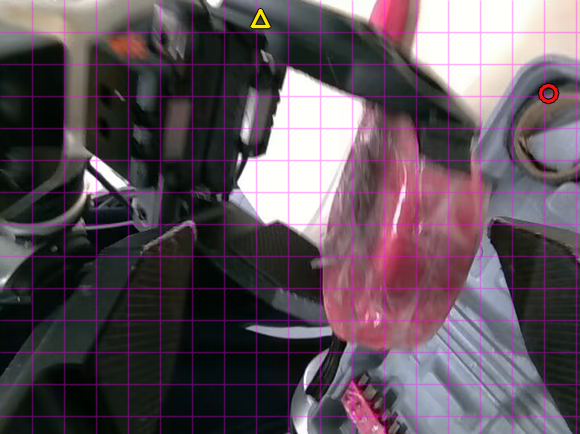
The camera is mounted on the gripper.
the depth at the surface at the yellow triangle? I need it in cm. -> 10.2
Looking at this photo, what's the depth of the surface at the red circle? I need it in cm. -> 18.2
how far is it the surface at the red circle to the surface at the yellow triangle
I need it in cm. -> 14.5
